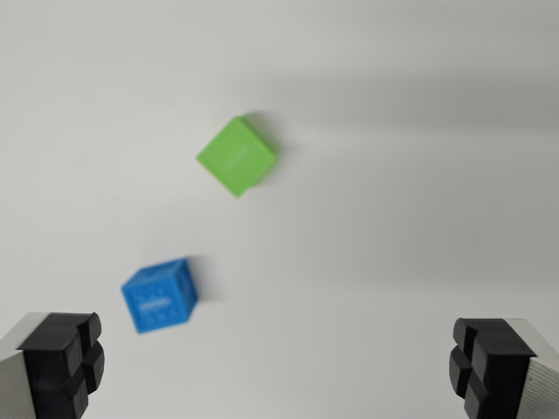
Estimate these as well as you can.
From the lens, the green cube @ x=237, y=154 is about 40.9 cm away.
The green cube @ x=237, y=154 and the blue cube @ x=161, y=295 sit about 16.0 cm from each other.
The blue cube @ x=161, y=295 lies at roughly 44.0 cm from the camera.
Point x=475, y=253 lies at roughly 47.6 cm from the camera.
